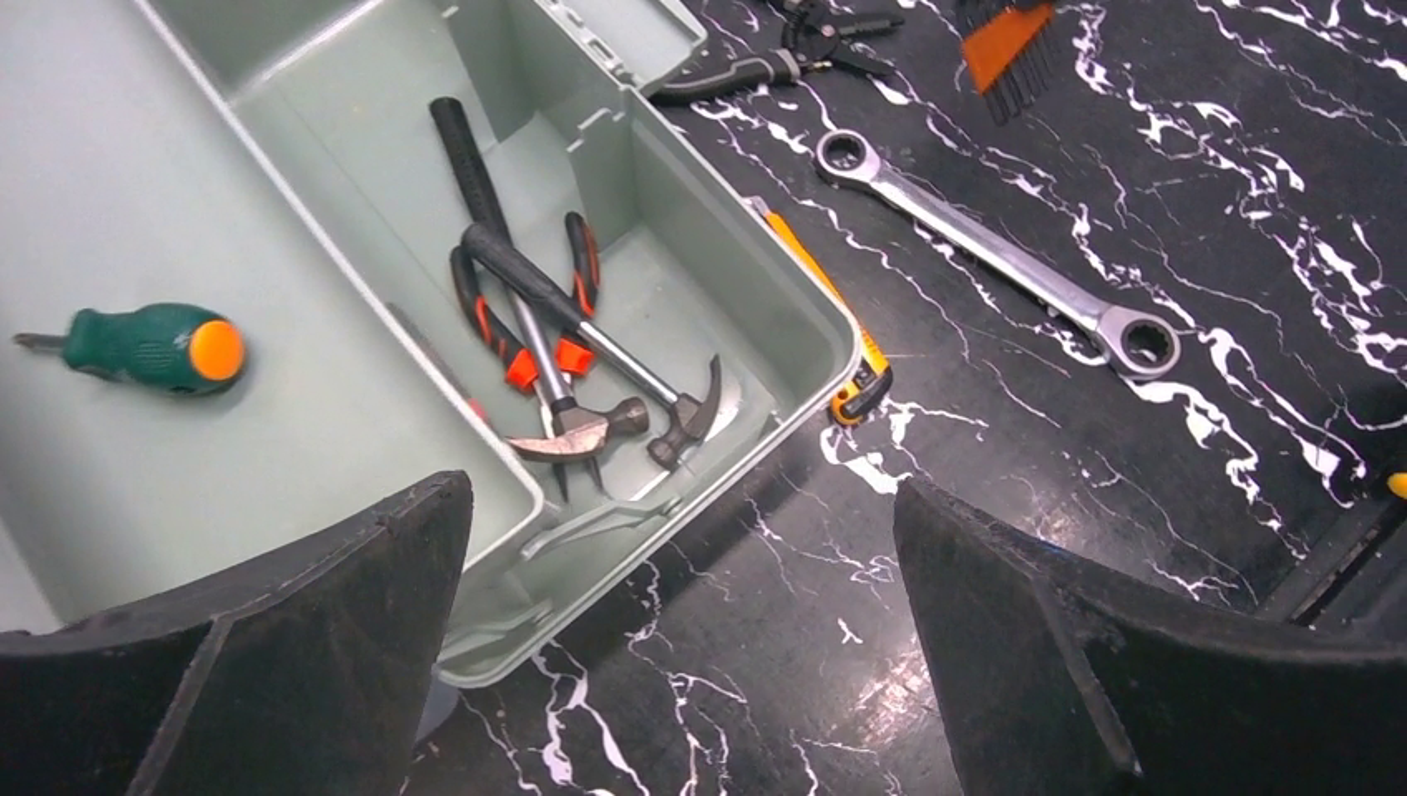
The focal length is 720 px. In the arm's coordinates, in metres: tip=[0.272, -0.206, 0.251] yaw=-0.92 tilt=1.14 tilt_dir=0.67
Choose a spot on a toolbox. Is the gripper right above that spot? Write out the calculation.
Toolbox: at (276, 257)
Spot straight below the gripper: (697, 557)
Offset right in the image: about -0.167 m
Offset up in the image: about 0.108 m
Image right, in the arm's axes = (cos(yaw), sin(yaw)) = (cos(-0.92), sin(-0.92)) = (0.606, -0.796)
Image up, in the arm's axes = (-sin(yaw), cos(yaw)) = (0.796, 0.606)
Move = offset right * image right + offset up * image up = -0.167 * (0.606, -0.796) + 0.108 * (0.796, 0.606) = (-0.015, 0.198) m
Goal = tip + move = (0.272, -0.206) + (-0.015, 0.198) = (0.257, -0.008) m
Length of the move = sqrt((-0.015)^2 + 0.198^2) = 0.199 m
Lined up (within 0.02 m)? 0.199 >= 0.02, so no
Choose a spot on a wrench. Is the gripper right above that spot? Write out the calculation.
Wrench: at (1135, 339)
Spot straight below the gripper: (697, 557)
Offset right in the image: about 0.244 m
Offset up in the image: about 0.119 m
Image right, in the arm's axes = (cos(yaw), sin(yaw)) = (cos(-0.92), sin(-0.92)) = (0.606, -0.796)
Image up, in the arm's axes = (-sin(yaw), cos(yaw)) = (0.796, 0.606)
Move = offset right * image right + offset up * image up = 0.244 * (0.606, -0.796) + 0.119 * (0.796, 0.606) = (0.243, -0.122) m
Goal = tip + move = (0.272, -0.206) + (0.243, -0.122) = (0.515, -0.328) m
Length of the move = sqrt(0.243^2 + (-0.122)^2) = 0.272 m
Lined up (within 0.02 m)? 0.272 >= 0.02, so no
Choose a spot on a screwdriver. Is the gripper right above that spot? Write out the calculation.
Screwdriver: at (168, 347)
Spot straight below the gripper: (697, 557)
Offset right in the image: about -0.187 m
Offset up in the image: about 0.063 m
Image right, in the arm's axes = (cos(yaw), sin(yaw)) = (cos(-0.92), sin(-0.92)) = (0.606, -0.796)
Image up, in the arm's axes = (-sin(yaw), cos(yaw)) = (0.796, 0.606)
Move = offset right * image right + offset up * image up = -0.187 * (0.606, -0.796) + 0.063 * (0.796, 0.606) = (-0.063, 0.187) m
Goal = tip + move = (0.272, -0.206) + (-0.063, 0.187) = (0.209, -0.019) m
Length of the move = sqrt((-0.063)^2 + 0.187^2) = 0.197 m
Lined up (within 0.02 m)? 0.197 >= 0.02, so no
